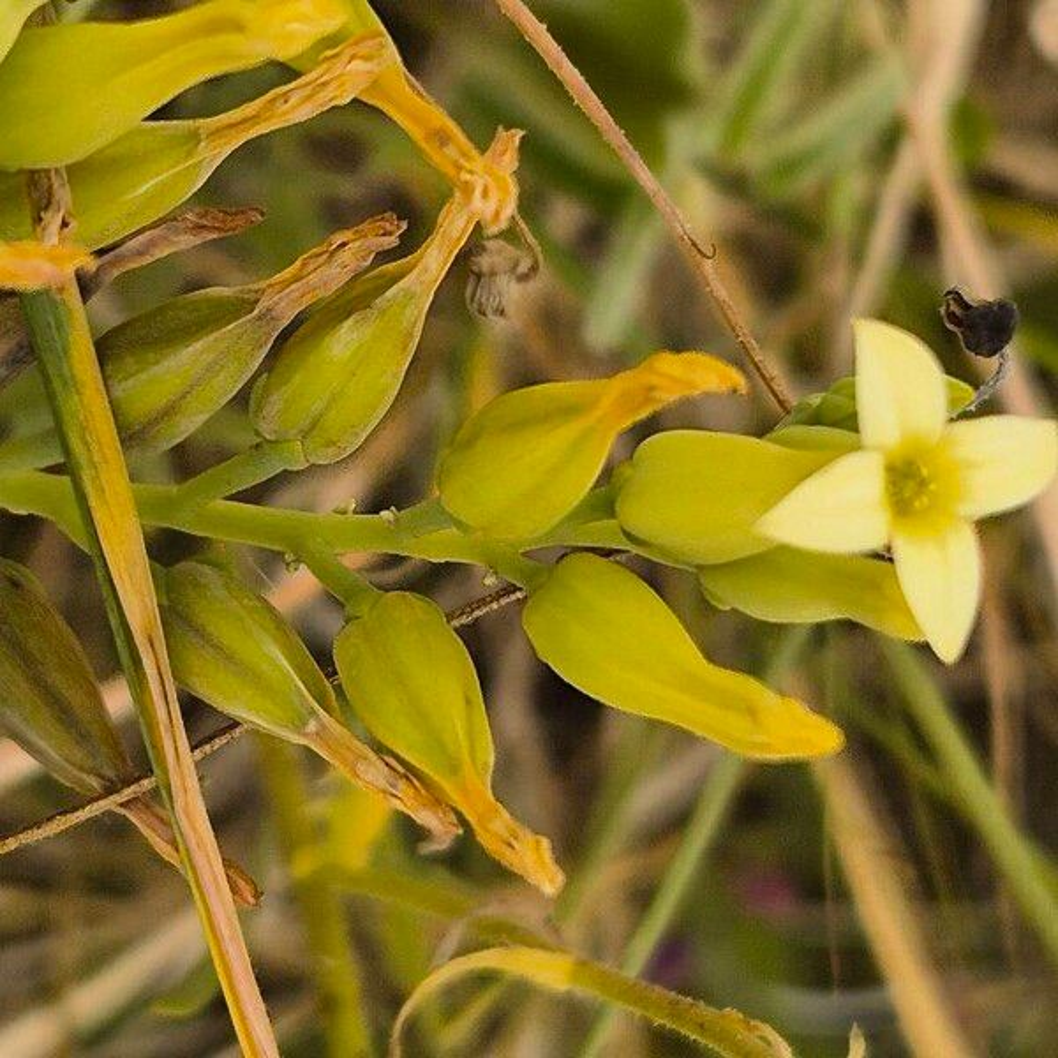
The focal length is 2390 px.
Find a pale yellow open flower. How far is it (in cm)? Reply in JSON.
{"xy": [917, 482], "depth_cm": 9.3}
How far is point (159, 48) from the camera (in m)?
0.088
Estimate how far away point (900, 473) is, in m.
0.093
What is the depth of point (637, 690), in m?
0.096
